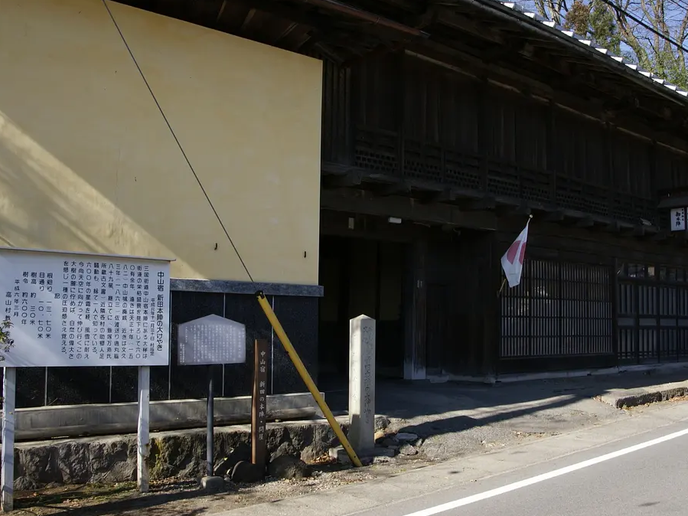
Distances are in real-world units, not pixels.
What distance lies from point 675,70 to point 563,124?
59.6ft

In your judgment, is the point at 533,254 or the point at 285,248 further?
the point at 533,254

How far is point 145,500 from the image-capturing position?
22.5 feet

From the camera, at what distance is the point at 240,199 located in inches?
350

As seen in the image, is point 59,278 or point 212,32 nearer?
point 59,278

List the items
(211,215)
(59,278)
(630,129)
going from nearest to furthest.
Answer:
(59,278)
(211,215)
(630,129)

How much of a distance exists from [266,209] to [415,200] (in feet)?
12.6

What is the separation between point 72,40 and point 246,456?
491 centimetres

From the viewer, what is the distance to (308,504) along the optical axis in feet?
21.7

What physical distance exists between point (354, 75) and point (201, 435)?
19.9 ft

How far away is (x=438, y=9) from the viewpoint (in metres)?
10.6

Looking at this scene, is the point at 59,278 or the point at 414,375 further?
the point at 414,375

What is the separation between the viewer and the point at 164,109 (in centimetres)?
841

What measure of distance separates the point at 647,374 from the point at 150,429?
13.0 metres

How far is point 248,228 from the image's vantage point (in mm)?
8921

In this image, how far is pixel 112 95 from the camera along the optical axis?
8084 millimetres

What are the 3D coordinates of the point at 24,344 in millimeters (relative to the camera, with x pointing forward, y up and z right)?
(6506, -774, -2830)

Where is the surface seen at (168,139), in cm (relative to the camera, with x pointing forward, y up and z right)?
(842, 138, -204)

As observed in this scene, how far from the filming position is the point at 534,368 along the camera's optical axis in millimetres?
14435

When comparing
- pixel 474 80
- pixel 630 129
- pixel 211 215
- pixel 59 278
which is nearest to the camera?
pixel 59 278

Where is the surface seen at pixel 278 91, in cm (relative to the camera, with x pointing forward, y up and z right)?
(932, 217, -84)

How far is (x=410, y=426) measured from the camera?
9.70m

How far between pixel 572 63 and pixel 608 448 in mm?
8208
